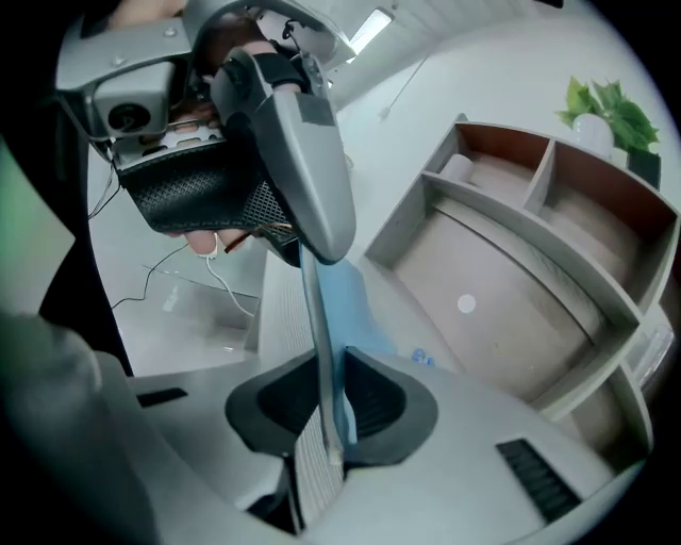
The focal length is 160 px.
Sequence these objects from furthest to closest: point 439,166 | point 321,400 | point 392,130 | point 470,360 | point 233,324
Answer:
point 392,130 > point 233,324 > point 439,166 > point 470,360 > point 321,400

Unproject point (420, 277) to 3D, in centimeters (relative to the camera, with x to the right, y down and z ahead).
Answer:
(27.5, 3.0, 49.9)

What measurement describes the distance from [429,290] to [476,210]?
27.8 cm

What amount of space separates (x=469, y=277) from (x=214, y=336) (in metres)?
1.12

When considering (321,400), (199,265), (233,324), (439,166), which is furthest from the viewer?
(233,324)

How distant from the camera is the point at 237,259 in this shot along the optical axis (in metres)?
0.80

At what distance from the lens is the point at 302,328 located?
0.19m

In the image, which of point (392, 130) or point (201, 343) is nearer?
point (201, 343)

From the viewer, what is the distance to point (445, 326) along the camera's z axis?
0.39m

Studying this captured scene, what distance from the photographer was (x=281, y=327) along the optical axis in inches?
6.96

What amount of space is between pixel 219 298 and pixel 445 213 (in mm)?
972

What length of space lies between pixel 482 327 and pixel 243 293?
875 mm

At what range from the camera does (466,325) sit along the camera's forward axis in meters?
0.34

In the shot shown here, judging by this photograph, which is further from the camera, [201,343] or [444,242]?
[201,343]

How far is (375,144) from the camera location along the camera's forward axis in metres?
1.05

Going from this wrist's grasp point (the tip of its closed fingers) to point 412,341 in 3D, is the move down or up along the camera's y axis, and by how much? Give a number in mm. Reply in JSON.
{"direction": "down", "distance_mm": 97}

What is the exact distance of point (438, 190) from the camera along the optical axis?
1.473 ft

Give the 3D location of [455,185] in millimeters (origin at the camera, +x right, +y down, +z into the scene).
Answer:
(303, -213, 331)

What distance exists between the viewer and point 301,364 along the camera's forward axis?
2.52 inches

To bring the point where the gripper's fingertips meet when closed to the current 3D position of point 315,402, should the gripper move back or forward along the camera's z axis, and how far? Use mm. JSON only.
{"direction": "back", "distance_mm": 36}

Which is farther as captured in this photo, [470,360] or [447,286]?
[447,286]

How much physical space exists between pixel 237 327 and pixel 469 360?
40.05 inches

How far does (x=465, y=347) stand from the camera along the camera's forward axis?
0.32 m

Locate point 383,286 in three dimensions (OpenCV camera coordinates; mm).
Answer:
(125, 52, 433)

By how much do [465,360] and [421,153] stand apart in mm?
857

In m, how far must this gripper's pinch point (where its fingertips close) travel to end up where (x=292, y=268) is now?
0.19

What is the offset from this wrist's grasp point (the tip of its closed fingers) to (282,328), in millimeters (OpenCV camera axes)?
(-59, 18, 70)
